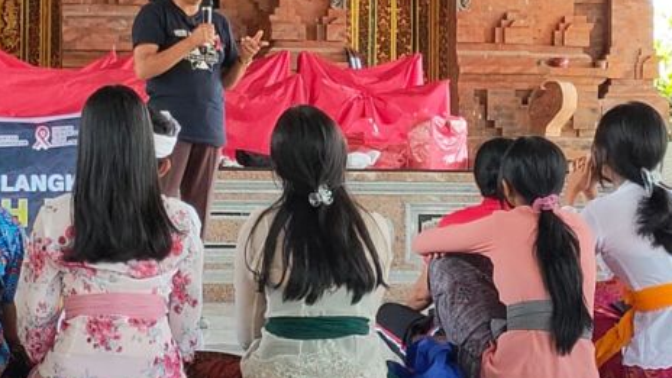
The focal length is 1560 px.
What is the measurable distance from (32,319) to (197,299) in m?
0.44

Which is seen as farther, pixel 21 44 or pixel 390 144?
pixel 21 44

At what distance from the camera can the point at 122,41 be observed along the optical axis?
41.4ft

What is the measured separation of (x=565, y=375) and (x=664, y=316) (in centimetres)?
39

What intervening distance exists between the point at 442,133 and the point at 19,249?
5315mm

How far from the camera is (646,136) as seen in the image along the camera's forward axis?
4.51m

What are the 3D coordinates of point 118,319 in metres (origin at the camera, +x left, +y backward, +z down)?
(0.56, -4.00, 0.33)

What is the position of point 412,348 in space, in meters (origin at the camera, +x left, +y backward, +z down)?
(-0.23, -4.80, 0.49)

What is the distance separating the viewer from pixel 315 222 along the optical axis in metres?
4.17

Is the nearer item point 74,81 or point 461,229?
point 461,229

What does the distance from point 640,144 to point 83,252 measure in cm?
165

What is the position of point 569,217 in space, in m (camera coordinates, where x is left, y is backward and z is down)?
(-0.67, -4.44, 0.08)

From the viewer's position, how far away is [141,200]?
3.94 metres

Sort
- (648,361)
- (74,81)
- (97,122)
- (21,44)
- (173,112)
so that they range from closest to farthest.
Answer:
(97,122) < (648,361) < (173,112) < (74,81) < (21,44)

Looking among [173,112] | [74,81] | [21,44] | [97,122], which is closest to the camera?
[97,122]

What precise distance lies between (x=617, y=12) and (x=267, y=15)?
3142 millimetres

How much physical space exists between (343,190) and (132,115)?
639mm

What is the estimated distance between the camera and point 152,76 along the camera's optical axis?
18.1ft

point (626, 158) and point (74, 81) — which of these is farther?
point (74, 81)

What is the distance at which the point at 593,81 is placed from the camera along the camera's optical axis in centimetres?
1356

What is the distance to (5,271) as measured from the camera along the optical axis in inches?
175

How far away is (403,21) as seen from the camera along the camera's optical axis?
13732mm

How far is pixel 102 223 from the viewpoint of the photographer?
3.91m
